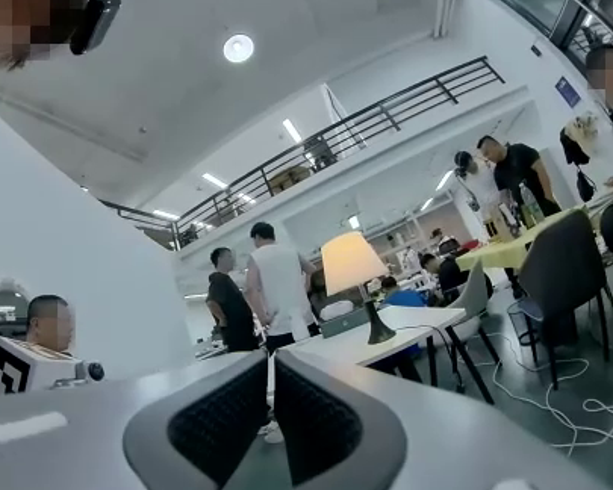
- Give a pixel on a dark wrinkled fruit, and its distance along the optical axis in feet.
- I can't see the dark wrinkled fruit here.
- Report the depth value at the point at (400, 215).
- Around 11.7 ft.
